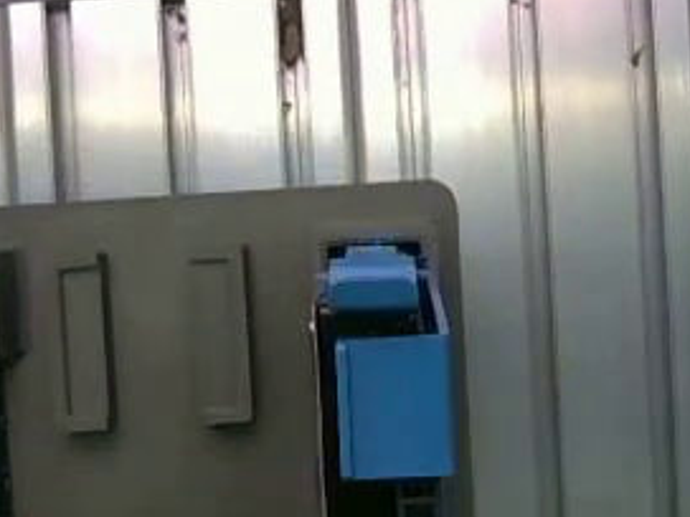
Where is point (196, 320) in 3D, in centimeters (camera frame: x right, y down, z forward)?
(-4.8, 2.0, 33.2)

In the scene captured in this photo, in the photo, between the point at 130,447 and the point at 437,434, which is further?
the point at 130,447

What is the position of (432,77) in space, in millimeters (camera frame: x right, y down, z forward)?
(30, -62, 343)

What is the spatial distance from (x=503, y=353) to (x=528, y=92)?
9.0 cm

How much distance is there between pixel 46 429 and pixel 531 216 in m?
0.18

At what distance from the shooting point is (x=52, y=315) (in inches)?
13.10

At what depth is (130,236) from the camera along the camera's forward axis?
0.34 m

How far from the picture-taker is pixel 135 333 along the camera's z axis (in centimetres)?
33.9

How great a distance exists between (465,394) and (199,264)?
9.9 cm

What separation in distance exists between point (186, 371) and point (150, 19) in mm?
121

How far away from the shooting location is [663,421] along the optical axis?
13.64 inches

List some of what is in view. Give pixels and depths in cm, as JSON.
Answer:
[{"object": "disk", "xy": [384, 444], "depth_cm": 18.7}]

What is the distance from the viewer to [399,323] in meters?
0.19

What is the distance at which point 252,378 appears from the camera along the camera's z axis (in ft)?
1.09

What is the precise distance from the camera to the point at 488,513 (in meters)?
0.35

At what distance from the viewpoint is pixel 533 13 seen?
0.35 m

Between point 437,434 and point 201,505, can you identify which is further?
point 201,505
